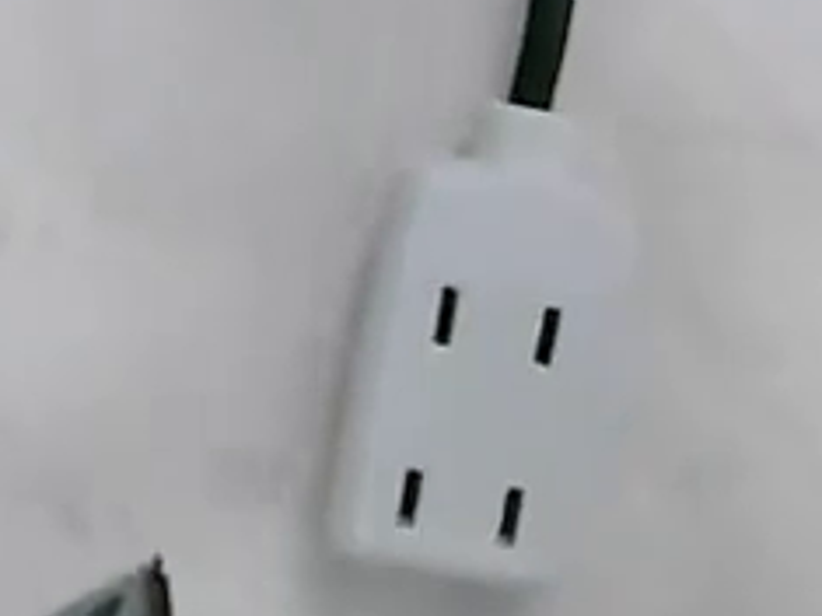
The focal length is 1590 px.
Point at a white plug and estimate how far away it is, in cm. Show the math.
Position in the image: (491, 344)
Edge pixels: (454, 576), (540, 115)
Apparent size = sqrt((540 - 454)^2 + (576 - 115)^2) = 469 px
Real size ≈ 5.6 cm
Distance from the camera = focal length * real size / apparent size = 1590 * 5.6 / 469 = 19.0 cm
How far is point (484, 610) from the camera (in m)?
0.194
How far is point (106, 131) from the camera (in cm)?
18.1
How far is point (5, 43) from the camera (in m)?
0.178
